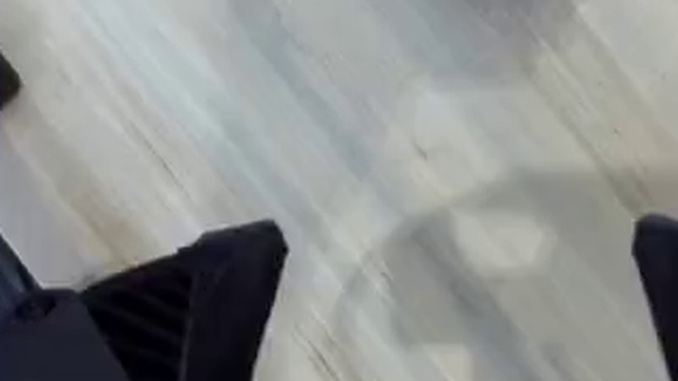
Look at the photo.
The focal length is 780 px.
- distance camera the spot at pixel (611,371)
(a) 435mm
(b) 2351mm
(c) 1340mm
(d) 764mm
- a
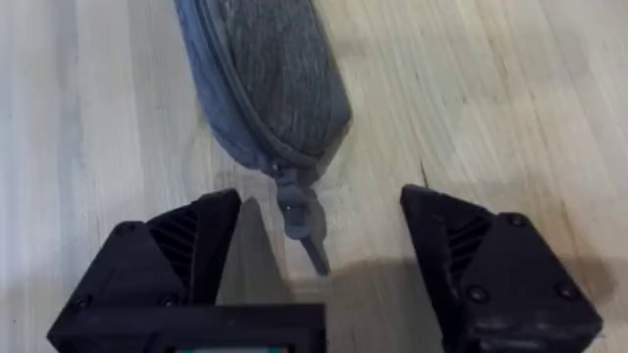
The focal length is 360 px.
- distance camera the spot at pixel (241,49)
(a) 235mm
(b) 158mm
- b
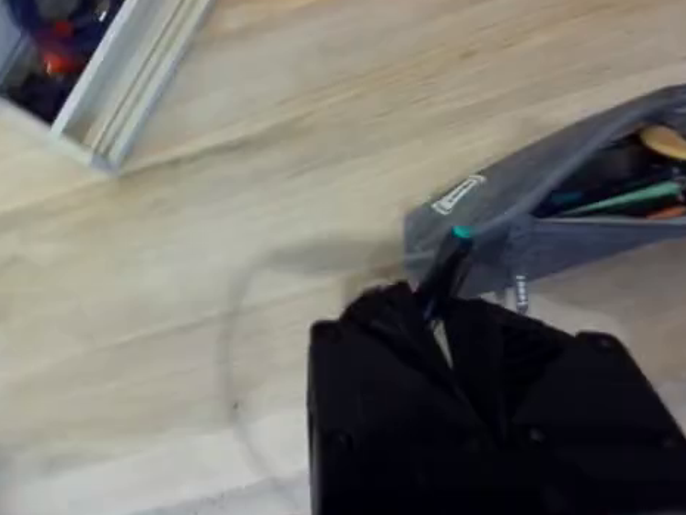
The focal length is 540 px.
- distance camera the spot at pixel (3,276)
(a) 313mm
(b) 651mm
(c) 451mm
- c
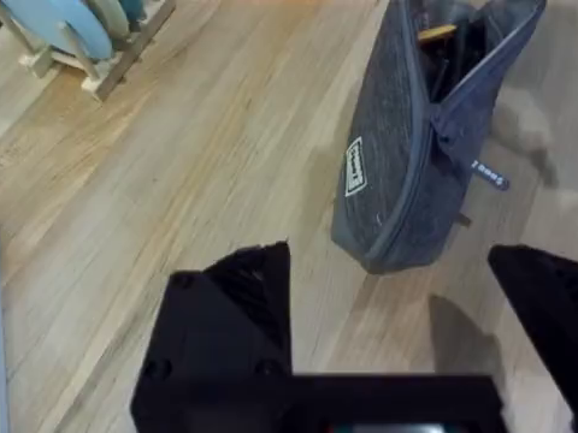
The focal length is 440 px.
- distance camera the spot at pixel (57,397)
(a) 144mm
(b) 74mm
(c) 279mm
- c
